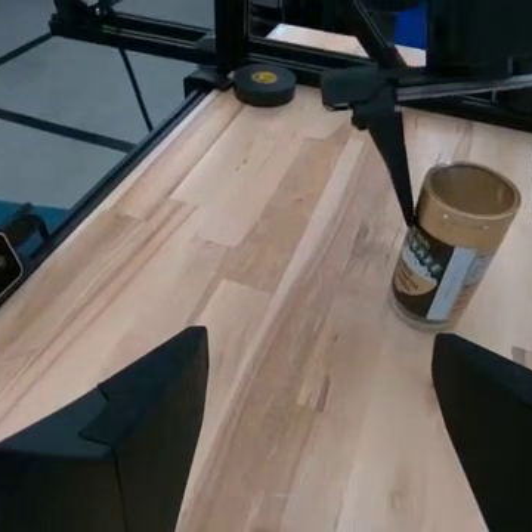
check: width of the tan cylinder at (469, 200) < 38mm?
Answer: No
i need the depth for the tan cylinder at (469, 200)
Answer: Approximately 311mm.
